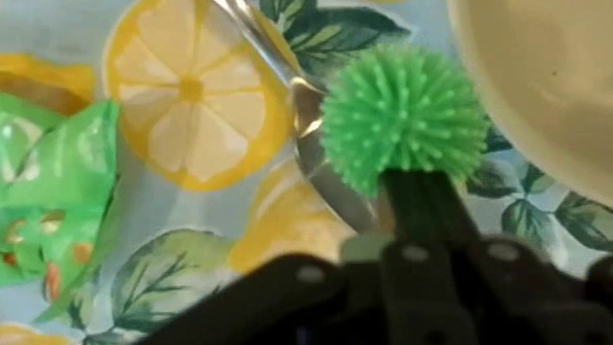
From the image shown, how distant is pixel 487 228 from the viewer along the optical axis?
0.294 m

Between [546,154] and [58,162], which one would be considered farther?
[58,162]

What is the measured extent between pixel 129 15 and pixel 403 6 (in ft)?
0.346

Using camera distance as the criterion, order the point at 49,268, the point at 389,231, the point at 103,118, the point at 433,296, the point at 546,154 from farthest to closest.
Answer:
the point at 49,268 > the point at 103,118 > the point at 546,154 > the point at 389,231 > the point at 433,296

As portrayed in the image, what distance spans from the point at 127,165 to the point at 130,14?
0.192ft

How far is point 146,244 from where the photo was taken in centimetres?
29.8

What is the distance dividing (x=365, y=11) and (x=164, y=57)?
0.079 m

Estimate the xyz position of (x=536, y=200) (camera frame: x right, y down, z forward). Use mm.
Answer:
(87, 10, 291)

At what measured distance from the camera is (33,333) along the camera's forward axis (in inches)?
12.00

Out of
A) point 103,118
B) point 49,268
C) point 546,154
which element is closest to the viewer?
point 546,154

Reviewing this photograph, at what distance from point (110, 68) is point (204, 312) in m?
0.199

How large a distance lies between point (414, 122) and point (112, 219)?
143 millimetres

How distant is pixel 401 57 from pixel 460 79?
1.5cm

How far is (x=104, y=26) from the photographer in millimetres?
288

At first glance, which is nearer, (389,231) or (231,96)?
(389,231)

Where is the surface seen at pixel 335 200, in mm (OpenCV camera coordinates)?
(10, 10, 279)

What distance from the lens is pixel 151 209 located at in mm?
297

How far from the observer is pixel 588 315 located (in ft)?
0.343

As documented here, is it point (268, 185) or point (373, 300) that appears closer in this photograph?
point (373, 300)

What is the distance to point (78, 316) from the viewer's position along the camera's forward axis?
30.3cm

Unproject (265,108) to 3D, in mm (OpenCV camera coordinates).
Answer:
(-16, -25, 293)

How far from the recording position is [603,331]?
101mm

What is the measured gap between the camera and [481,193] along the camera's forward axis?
0.958 ft
